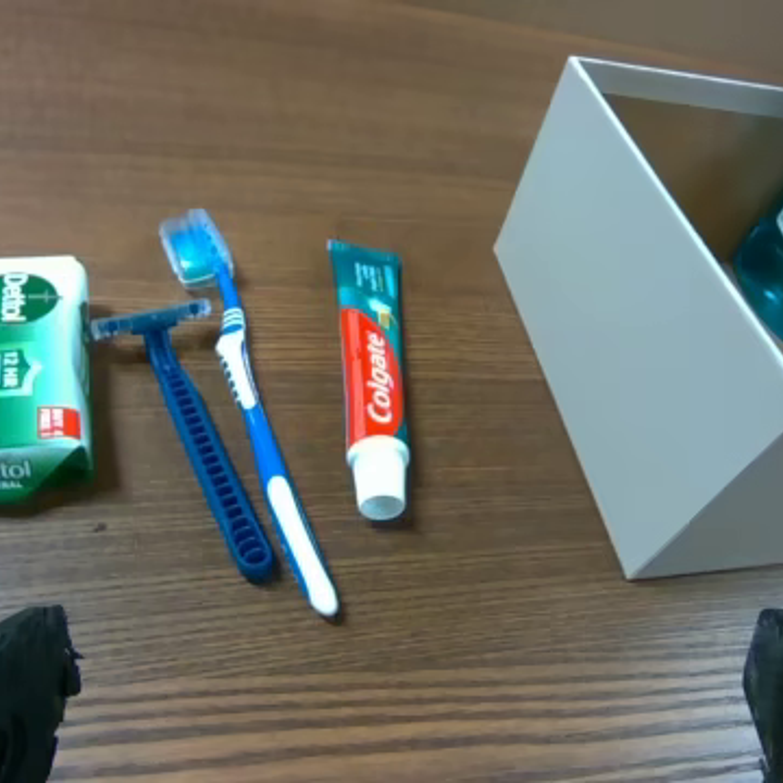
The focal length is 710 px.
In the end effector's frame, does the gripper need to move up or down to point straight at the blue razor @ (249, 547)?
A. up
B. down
B. down
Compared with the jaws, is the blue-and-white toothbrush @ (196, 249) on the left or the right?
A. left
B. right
A. left
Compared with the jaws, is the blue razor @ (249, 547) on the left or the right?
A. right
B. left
B. left
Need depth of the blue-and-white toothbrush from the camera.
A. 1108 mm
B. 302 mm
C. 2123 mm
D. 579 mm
B. 302 mm
